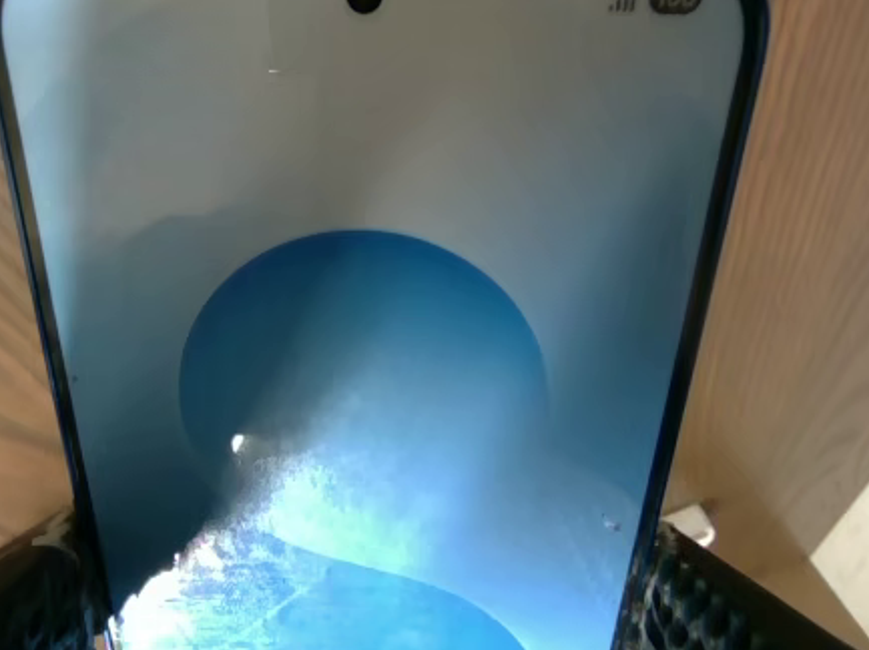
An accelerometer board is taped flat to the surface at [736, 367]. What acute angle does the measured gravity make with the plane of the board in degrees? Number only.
90
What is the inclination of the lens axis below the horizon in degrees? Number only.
37
